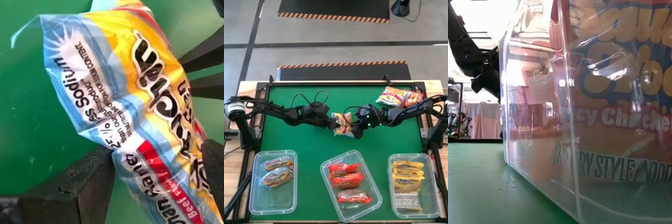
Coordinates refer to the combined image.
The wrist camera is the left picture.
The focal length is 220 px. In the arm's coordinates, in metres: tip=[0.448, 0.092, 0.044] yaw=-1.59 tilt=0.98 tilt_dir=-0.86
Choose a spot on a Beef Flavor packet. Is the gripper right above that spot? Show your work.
Beef Flavor packet: pixel (145, 122)
Going straight down, the gripper lands at: (160, 148)
Gap right in the image ≈ -0.012 m
Gap up in the image ≈ 0.012 m
Image right, in the arm's axes = (cos(yaw), sin(yaw)) = (cos(-1.59), sin(-1.59)) = (-0.019, -1.000)
Image up, in the arm's axes = (-sin(yaw), cos(yaw)) = (1.000, -0.019)
Move = gap right * image right + gap up * image up = -0.012 * (-0.019, -1.000) + 0.012 * (1.000, -0.019) = (0.012, 0.012) m
New position = tip + move = (0.448, 0.092) + (0.012, 0.012) = (0.460, 0.104) m
Length of the move = sqrt(0.012^2 + 0.012^2) = 0.017 m
Lined up (within 0.02 m)? 0.017 < 0.02, so yes
